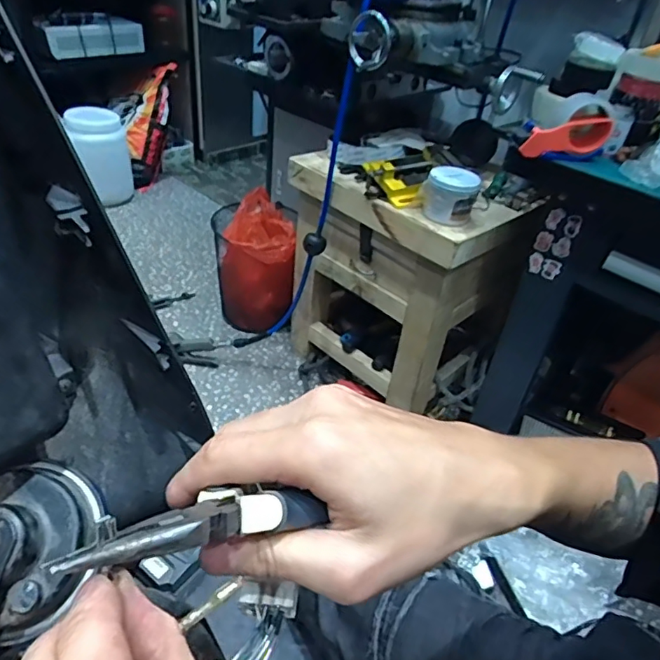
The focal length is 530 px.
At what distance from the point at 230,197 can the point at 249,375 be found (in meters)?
1.012

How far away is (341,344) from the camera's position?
1.429m

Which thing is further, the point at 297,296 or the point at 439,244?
the point at 297,296

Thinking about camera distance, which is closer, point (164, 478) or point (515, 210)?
point (164, 478)

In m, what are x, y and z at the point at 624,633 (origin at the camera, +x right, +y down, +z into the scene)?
(0.274, 0.282, 0.493)

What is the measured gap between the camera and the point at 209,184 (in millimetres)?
2246

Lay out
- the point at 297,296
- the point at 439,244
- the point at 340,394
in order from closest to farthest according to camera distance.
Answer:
the point at 340,394 → the point at 439,244 → the point at 297,296

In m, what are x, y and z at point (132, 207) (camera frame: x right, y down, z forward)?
(-0.765, -0.476, 2.049)

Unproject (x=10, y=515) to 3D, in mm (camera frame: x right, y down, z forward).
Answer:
(-135, 78, 223)

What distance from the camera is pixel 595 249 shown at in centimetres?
106.1

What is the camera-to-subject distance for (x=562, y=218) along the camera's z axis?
1061mm

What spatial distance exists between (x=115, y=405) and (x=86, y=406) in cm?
1.7

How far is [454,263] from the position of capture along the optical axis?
42.07 inches

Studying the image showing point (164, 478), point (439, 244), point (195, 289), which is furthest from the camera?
point (195, 289)

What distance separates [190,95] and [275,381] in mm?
1265

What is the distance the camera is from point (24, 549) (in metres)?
0.219

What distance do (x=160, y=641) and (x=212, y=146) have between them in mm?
2335

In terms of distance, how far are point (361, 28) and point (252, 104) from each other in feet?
4.250

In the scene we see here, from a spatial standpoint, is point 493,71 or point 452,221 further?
point 493,71

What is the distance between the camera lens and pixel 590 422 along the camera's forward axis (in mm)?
1286

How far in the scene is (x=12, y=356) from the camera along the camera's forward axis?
22.0cm

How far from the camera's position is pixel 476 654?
1.773 ft

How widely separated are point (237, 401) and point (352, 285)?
1.437ft
